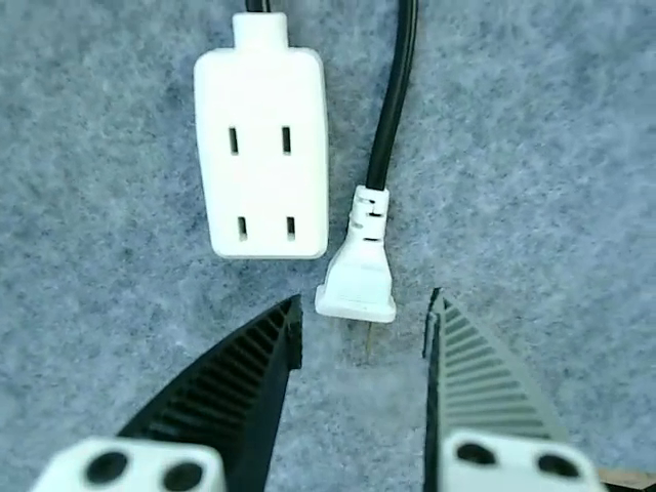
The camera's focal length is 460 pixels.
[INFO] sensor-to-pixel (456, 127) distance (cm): 12.3
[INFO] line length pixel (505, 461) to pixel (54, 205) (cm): 13.0
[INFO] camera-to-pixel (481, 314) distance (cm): 15.1
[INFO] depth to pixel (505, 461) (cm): 7.1
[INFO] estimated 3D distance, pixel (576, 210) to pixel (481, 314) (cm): 4.3
